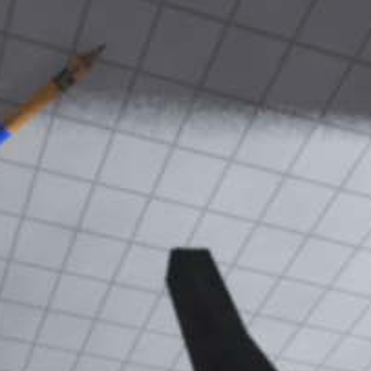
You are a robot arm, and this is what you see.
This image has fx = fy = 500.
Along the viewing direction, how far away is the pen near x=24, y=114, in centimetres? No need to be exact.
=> 23 centimetres
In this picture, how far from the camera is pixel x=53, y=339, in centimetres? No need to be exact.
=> 32 centimetres
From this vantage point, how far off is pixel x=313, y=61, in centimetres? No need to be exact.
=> 26 centimetres
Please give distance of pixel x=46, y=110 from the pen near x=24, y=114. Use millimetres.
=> 13 millimetres
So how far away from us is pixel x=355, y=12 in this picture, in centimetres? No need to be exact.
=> 25 centimetres
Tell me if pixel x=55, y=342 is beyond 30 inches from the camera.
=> no
